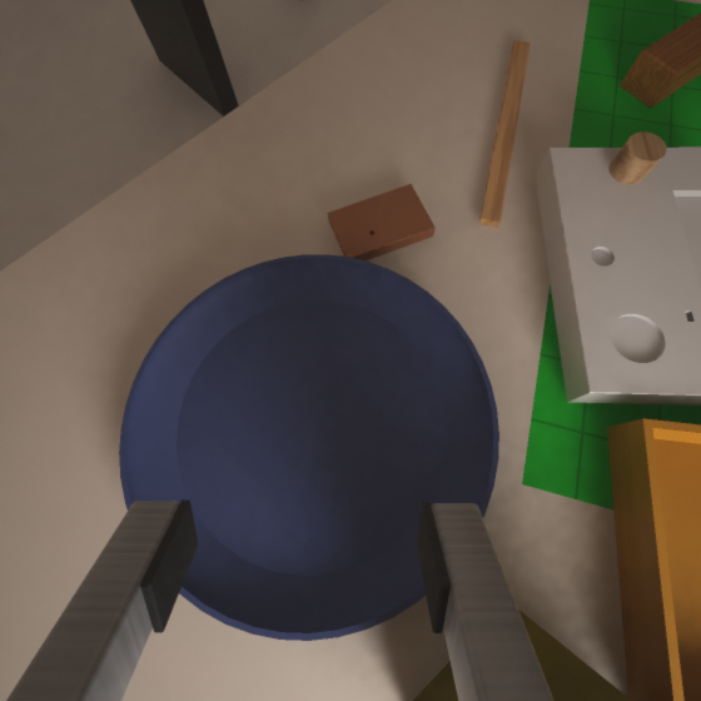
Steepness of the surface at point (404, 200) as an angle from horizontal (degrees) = 0
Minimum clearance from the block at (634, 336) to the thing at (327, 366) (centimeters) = 5.6
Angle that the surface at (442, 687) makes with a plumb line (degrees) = 0
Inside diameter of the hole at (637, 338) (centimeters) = 3.4
